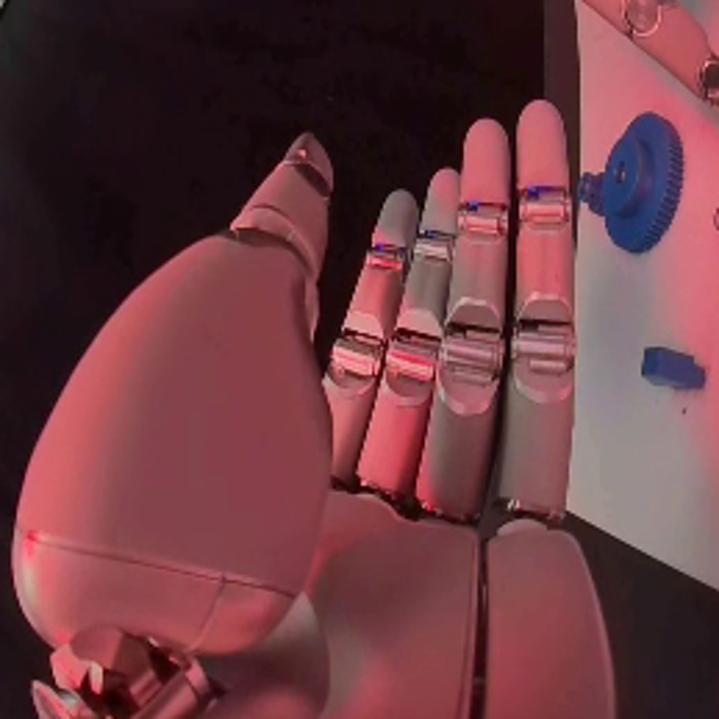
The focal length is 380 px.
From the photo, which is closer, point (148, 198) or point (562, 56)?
point (562, 56)

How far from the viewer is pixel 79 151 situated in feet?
1.734

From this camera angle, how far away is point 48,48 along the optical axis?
539 millimetres

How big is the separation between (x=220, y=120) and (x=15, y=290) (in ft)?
1.598

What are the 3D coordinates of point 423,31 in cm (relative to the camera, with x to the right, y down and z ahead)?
(12.8, -43.1, 54.0)

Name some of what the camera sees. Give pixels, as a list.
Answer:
- gear [648, 181]

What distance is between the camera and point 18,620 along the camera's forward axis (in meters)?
0.491

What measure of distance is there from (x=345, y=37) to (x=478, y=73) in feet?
0.760

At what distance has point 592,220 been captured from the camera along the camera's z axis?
23.7 cm

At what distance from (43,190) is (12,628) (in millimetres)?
727

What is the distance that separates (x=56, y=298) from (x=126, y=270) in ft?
0.516

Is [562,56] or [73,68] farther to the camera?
[73,68]

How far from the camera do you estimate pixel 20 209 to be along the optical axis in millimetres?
524

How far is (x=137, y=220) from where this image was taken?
20.68 inches

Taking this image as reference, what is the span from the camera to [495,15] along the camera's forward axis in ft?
1.764

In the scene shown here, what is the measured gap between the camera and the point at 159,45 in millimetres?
535

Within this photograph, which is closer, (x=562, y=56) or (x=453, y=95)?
(x=562, y=56)

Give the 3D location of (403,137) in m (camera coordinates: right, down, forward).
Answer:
(0.076, -0.268, 0.541)
